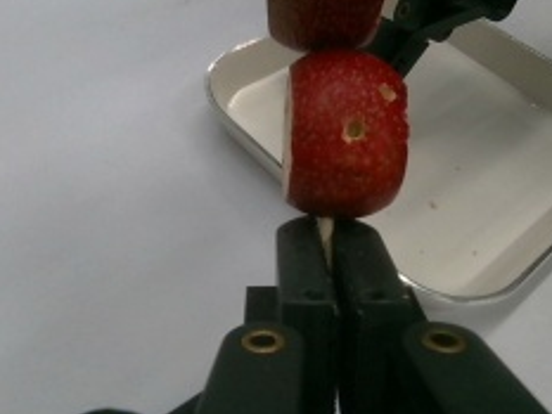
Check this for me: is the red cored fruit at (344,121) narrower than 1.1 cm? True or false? False.
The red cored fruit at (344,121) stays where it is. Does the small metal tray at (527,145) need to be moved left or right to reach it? Left.
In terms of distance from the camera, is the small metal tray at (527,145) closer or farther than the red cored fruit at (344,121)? Farther.
